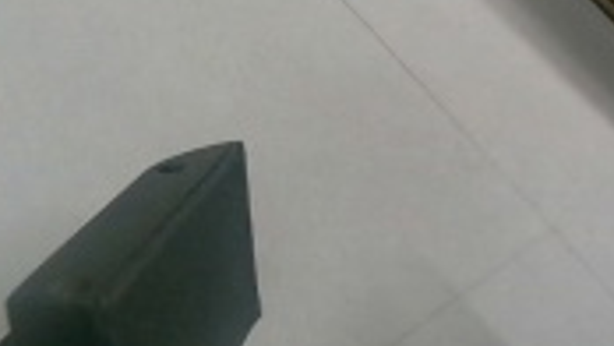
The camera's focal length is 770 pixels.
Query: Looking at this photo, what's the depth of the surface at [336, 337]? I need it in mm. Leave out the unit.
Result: 132
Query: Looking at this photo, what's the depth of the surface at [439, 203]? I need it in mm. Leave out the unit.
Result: 150
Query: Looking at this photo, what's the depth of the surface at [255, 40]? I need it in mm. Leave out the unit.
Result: 166
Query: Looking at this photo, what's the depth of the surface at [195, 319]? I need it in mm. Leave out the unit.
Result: 83
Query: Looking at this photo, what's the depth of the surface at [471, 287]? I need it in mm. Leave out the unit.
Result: 140
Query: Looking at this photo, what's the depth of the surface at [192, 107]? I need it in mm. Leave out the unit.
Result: 154
